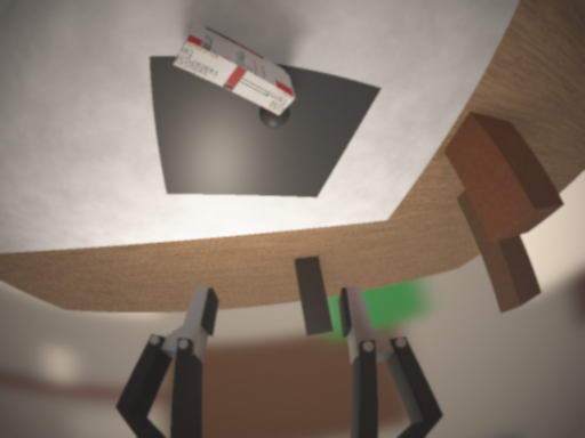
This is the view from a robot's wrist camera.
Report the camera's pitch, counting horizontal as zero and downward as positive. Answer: 29°.
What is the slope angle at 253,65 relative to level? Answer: 89°.
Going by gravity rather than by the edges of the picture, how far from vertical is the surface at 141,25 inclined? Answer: 90°.
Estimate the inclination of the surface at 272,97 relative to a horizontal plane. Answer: 0°.
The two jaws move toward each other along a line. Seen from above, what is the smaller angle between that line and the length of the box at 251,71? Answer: 42°.
